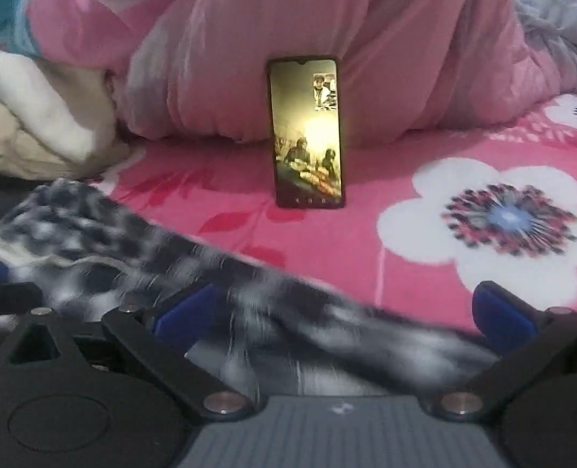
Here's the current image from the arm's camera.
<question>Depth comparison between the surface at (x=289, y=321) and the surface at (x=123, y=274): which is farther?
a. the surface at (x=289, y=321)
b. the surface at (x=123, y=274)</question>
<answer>b.</answer>
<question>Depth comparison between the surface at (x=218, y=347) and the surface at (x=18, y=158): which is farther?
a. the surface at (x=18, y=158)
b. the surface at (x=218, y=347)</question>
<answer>a.</answer>
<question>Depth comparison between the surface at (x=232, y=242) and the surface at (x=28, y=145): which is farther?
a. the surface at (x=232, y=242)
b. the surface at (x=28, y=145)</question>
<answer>b.</answer>
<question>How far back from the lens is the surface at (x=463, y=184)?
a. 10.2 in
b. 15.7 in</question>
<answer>b.</answer>
